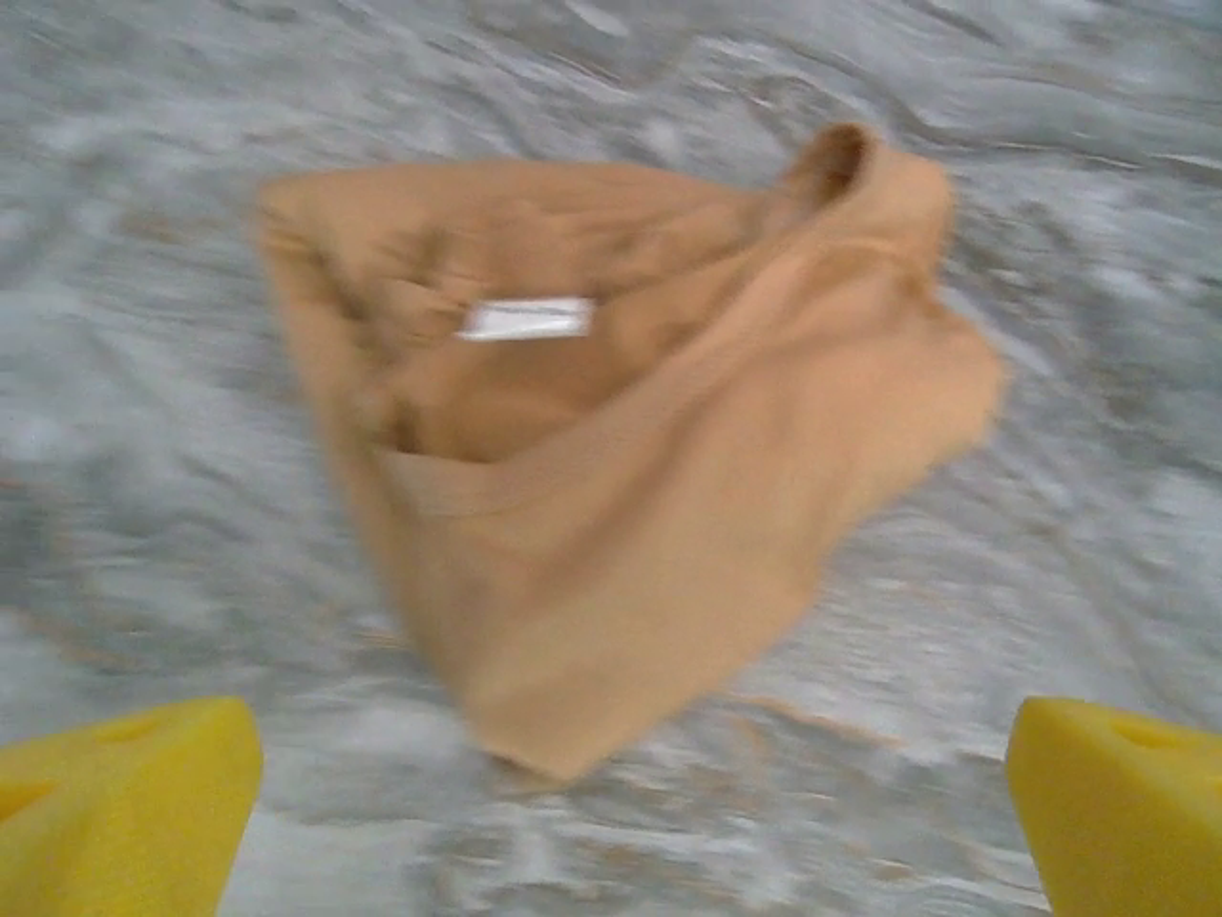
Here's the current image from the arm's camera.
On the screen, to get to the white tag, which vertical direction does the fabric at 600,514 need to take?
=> Up.
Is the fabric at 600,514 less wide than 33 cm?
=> Yes.
